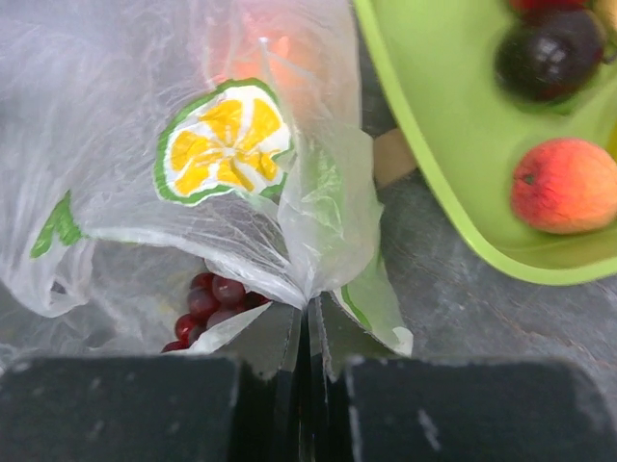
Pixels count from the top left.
The surface at (380, 64) and the surface at (508, 175) are 0.139m apart.
The surface at (228, 373) and the surface at (486, 141) are 0.317m apart.
The surface at (575, 288) and the surface at (431, 95) are 0.177m apart.
From the lens, the surface at (431, 95) is about 0.312m away.
The surface at (575, 288) sits 0.302m from the camera.
The surface at (380, 64) has a depth from the camera of 0.236m.
The camera depth at the surface at (486, 141) is 0.308m.
The distance from the camera to the surface at (228, 373) is 0.034m.
